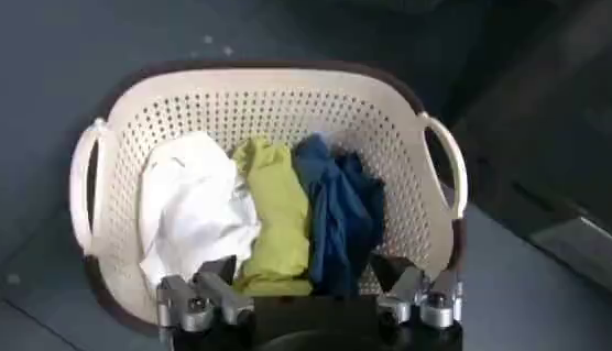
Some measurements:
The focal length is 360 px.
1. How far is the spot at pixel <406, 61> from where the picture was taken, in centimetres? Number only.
59.0
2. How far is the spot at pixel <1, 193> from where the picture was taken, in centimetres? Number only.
39.2
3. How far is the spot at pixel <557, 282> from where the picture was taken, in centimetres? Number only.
45.7
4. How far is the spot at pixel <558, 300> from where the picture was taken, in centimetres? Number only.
44.6
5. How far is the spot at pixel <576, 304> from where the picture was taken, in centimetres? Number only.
44.7
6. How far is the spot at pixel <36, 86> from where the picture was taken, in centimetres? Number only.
46.2
